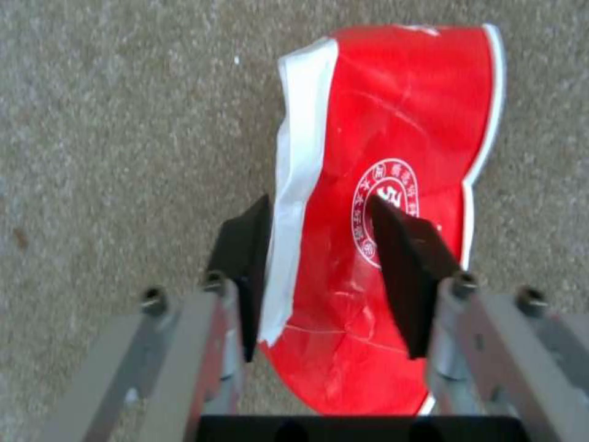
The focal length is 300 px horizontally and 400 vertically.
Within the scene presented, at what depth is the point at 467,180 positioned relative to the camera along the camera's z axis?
142 mm

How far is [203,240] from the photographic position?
0.190 meters

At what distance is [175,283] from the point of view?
0.632 feet

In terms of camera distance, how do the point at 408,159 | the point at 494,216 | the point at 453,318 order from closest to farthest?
the point at 453,318, the point at 408,159, the point at 494,216

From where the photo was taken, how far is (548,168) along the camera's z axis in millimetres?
165

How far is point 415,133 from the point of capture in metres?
0.132

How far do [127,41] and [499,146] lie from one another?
0.738ft

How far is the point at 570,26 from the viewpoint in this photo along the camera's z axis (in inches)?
6.28

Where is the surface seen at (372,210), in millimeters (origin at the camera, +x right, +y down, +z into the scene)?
(33, -3, 127)

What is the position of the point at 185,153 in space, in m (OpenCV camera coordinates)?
(-0.069, -0.032, 0.186)

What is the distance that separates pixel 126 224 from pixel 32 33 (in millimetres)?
104

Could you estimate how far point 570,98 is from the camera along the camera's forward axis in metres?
0.161

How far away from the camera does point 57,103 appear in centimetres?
18.6

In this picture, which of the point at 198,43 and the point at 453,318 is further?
the point at 198,43

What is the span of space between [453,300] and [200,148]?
155mm

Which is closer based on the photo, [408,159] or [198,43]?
[408,159]

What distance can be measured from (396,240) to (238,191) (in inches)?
4.28

